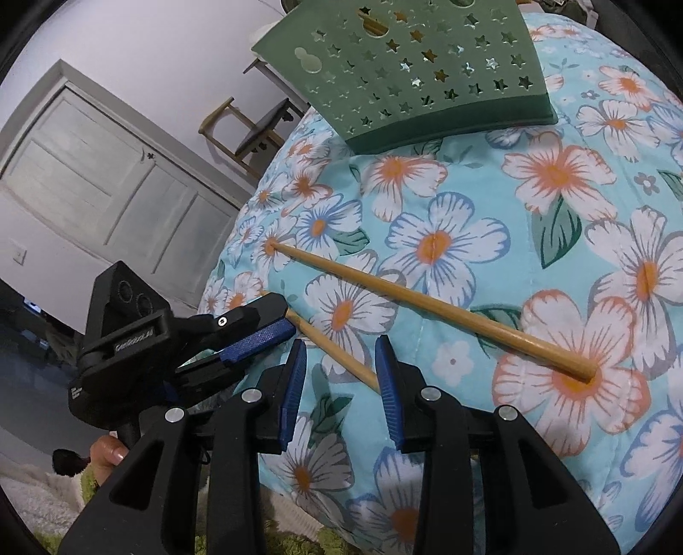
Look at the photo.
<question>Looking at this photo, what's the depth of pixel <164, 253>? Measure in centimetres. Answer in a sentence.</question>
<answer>The z-distance from the camera to pixel <164, 253> is 145.5 centimetres.</answer>
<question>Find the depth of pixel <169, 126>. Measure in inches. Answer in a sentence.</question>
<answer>Pixel <169, 126> has a depth from the camera of 44.3 inches.</answer>
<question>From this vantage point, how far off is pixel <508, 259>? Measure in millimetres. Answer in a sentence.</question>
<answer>The distance from the camera to pixel <508, 259> is 97 millimetres.</answer>
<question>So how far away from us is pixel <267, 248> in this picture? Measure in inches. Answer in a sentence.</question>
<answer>The range from the camera to pixel <267, 248> is 9.2 inches.</answer>
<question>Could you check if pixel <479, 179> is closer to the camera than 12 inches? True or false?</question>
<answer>true</answer>
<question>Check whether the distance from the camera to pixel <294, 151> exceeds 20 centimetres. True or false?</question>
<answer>true</answer>
